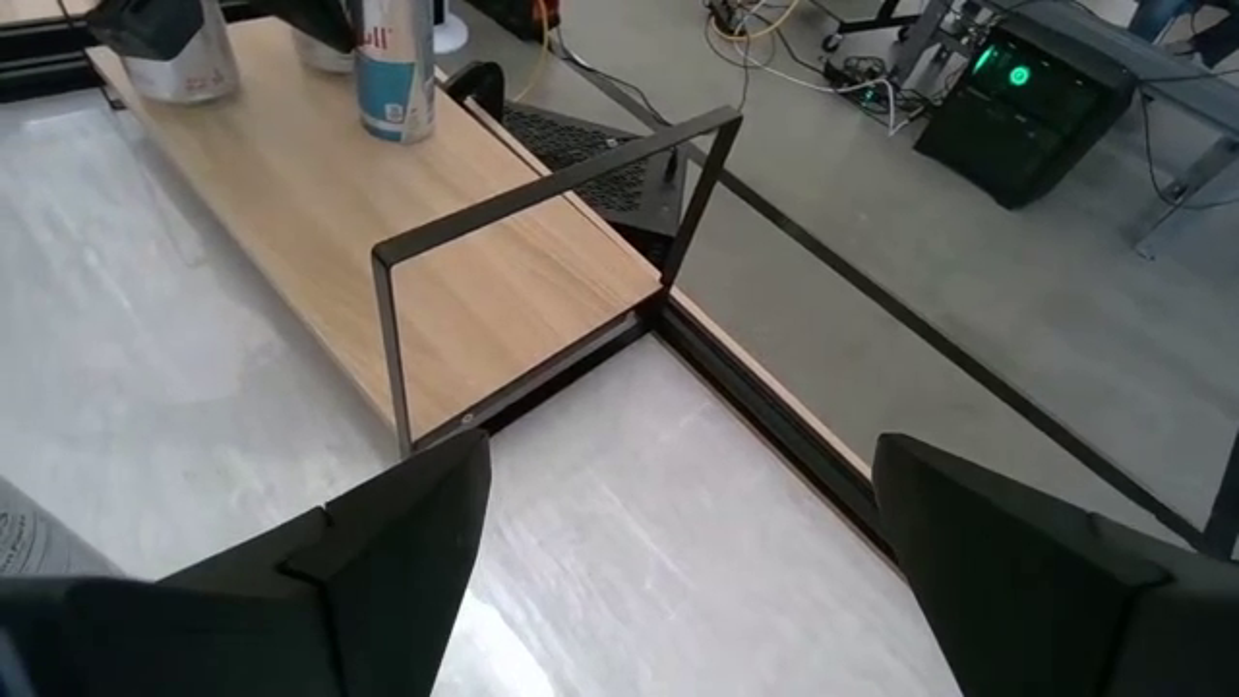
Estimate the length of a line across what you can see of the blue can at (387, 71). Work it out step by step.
Physical size: about 5.1 cm
Endpoints: (355, 71), (432, 71)
Size in pixels = 432 - 355 = 77 px
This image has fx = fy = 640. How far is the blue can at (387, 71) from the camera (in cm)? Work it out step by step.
Distance = focal length * physical size / size in pixels = 640 * 5.1 / 77 = 42.4 cm
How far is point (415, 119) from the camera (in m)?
0.45
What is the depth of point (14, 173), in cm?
42.7
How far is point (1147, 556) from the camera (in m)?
0.07
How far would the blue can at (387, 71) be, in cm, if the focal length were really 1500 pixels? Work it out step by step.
Distance = focal length * physical size / size in pixels = 1500 * 5.1 / 77 = 99.4 cm
